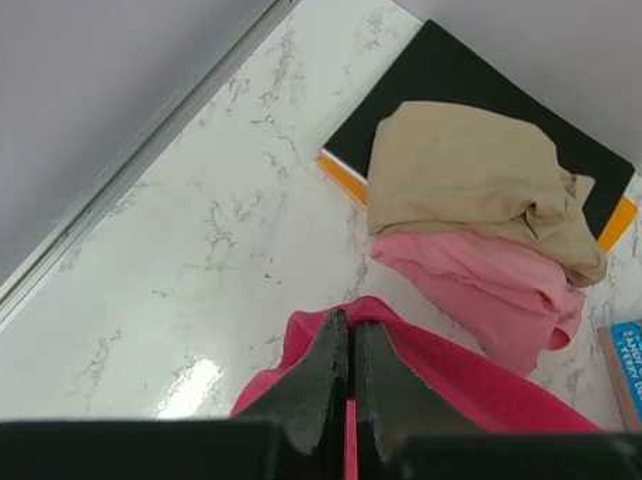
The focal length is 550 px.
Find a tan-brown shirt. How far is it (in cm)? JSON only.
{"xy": [453, 166], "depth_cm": 55.9}
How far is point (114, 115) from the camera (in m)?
0.57
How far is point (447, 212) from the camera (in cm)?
52.8
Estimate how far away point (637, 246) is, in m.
0.66
